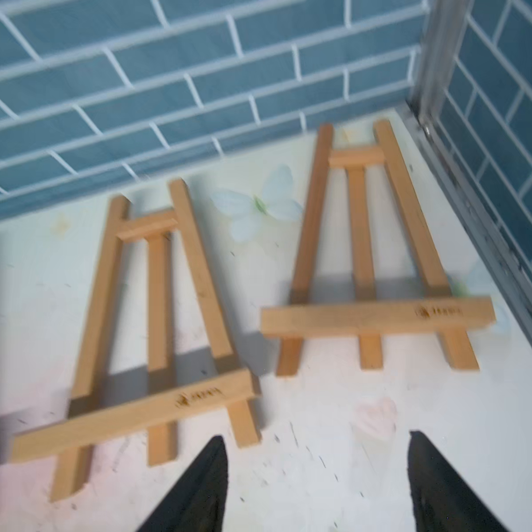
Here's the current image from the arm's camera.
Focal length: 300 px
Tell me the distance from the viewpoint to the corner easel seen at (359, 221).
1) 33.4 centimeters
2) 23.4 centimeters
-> 1
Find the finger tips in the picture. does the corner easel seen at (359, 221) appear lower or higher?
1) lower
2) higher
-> 2
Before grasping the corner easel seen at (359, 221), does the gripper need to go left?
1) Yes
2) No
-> 2
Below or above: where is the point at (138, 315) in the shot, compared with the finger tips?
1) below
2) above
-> 2
